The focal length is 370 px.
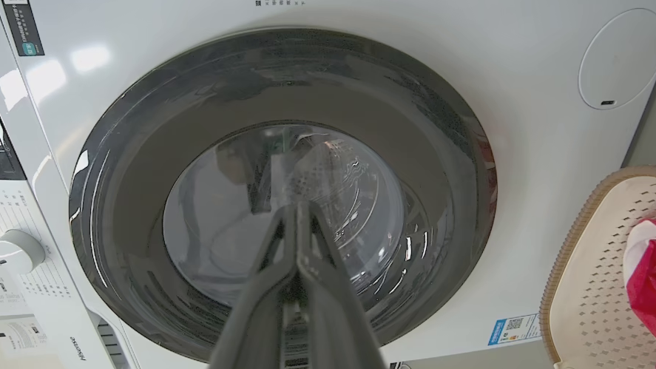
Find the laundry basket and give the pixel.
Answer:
(597, 300)

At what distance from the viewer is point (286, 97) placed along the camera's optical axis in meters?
0.316

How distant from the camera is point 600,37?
37.5cm

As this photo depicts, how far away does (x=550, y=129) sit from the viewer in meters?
0.427

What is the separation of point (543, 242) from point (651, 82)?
23.4cm

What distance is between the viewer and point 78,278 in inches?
17.65

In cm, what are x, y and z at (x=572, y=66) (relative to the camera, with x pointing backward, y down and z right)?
(-38.9, -12.3, 25.4)

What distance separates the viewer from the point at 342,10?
322 mm

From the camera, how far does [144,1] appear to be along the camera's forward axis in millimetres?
291

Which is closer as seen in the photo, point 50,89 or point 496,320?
point 50,89

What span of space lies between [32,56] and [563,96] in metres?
0.543

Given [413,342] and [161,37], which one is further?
[413,342]

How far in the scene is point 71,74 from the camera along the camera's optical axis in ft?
1.036

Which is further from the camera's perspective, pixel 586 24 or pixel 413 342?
pixel 413 342

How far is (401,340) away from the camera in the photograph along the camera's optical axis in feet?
2.023

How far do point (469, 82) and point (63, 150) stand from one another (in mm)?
431

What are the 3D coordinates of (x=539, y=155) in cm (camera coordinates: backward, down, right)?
(-44.5, -3.4, 24.7)

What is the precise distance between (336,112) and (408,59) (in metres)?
0.077
